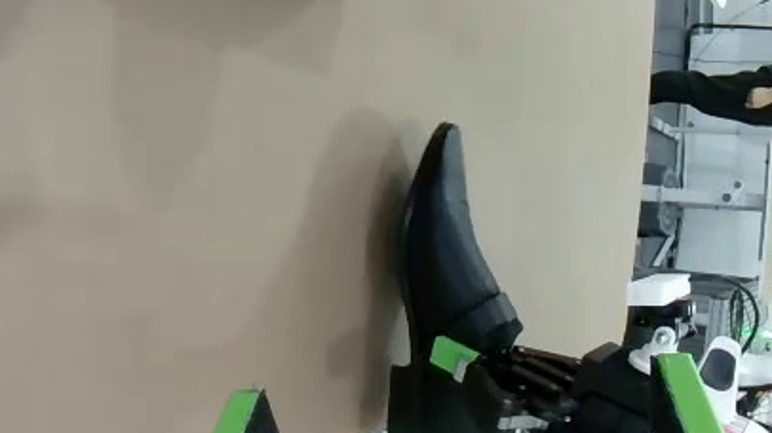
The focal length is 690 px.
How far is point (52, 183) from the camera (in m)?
0.333
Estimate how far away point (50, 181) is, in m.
0.332
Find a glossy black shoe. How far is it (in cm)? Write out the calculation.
Position in the image: (440, 416)
Edge pixels: (402, 289), (504, 295)
Size in the image = √((504 − 402)² + (295 − 289)²) = 102 px
Real size ≈ 7.9 cm
Depth = focal length × real size ÷ size in the image = 690 × 7.9 ÷ 102 = 53.4 cm
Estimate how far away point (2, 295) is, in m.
0.311
